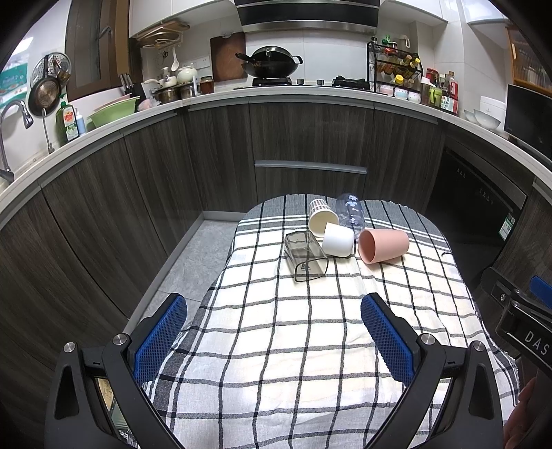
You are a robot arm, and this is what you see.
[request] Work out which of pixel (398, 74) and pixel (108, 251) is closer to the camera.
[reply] pixel (108, 251)
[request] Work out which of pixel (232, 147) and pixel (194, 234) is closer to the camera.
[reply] pixel (232, 147)
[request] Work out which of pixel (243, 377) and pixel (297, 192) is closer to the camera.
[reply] pixel (243, 377)
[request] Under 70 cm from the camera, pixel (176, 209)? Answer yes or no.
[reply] No
